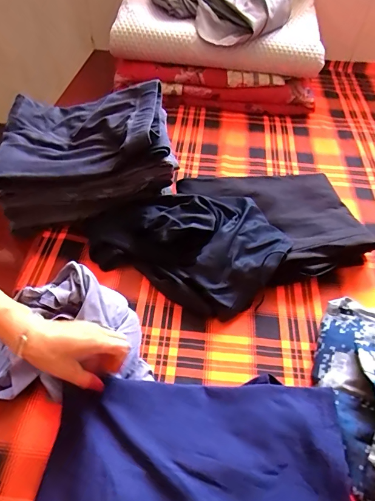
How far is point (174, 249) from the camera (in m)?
0.634
